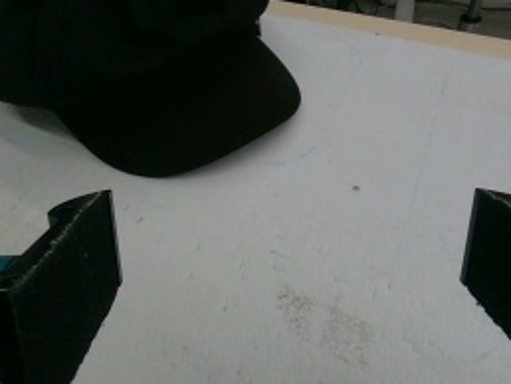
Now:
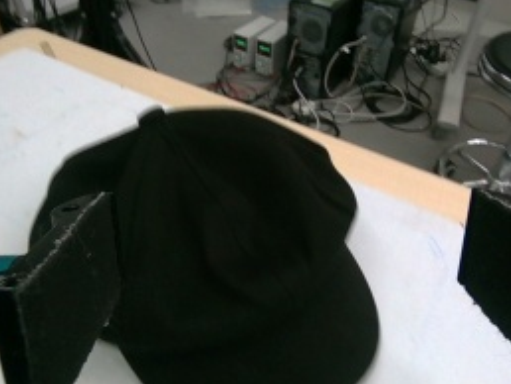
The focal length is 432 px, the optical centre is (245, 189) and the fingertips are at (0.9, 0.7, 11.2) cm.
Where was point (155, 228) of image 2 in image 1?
[85, 11]
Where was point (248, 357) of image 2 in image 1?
[181, 107]
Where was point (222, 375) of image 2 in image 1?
[158, 122]
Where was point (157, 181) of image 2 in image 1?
out of view
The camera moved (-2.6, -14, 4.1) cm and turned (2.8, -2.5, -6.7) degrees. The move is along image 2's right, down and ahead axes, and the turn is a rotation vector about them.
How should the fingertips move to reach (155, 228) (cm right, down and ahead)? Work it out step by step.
Match in image 1: (85, 11)
Lens distortion: small
With the camera's turn undone = (85, 11) rotated by (-2.8, 2.5, 6.7) degrees = (129, 22)
Disparity in y = 22 − 228 = -206 px
Pixels from centre = 22 − 189 = -167 px
Depth = (focal length × move down − pixels from centre × move ahead) / disparity = (432 × (-14) − (-167) × 4.1) / (-206) = (-6048 − (-684.7)) / (-206) = -5363.3 / (-206) = 26.0 cm
Right of the camera = (x − centre x) × depth / focal length = (155 − 245) × 26.0 / 432 = -5.4 cm
Down from the camera = (y − centre y) × depth / focal length = (228 − 189) × 26.0 / 432 = 2.3 cm
Offset = (right, down, depth) − fingertips = (-5.4, 2.3, 26.0) − (0.9, 0.7, 11.2) = (-6.3, 1.6, 14.8) cm
Would closing now pinch that exact spot? no
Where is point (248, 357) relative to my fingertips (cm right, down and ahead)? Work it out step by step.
Match in image 1: (181, 107)
Lens distortion: small
With the camera's turn undone = (181, 107) rotated by (-2.8, 2.5, 6.7) degrees = (209, 123)
Disparity in y = 123 − 357 = -234 px
Pixels from centre = 123 − 189 = -66 px
Depth = (focal length × move down − pixels from centre × move ahead) / disparity = (432 × (-14) − (-66) × 4.1) / (-234) = (-6048 − (-270.6)) / (-234) = -5777.4 / (-234) = 24.7 cm
Right of the camera = (x − centre x) × depth / focal length = (248 − 245) × 24.7 / 432 = 0.2 cm
Down from the camera = (y − centre y) × depth / focal length = (357 − 189) × 24.7 / 432 = 9.6 cm
Offset = (right, down, depth) − fingertips = (0.2, 9.6, 24.7) − (0.9, 0.7, 11.2) = (-0.7, 8.9, 13.5) cm
Would closing now pinch that exact spot? no
